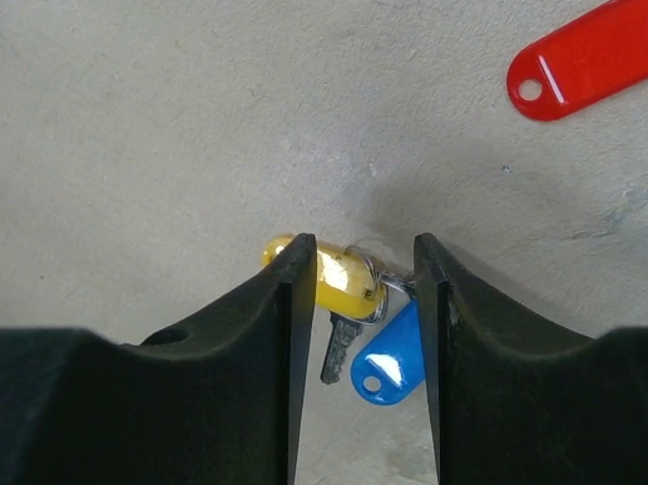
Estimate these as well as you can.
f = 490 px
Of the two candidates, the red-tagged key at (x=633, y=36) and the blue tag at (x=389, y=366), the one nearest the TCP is the blue tag.
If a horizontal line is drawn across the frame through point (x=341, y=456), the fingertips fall above it.
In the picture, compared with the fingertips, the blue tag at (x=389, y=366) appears lower.
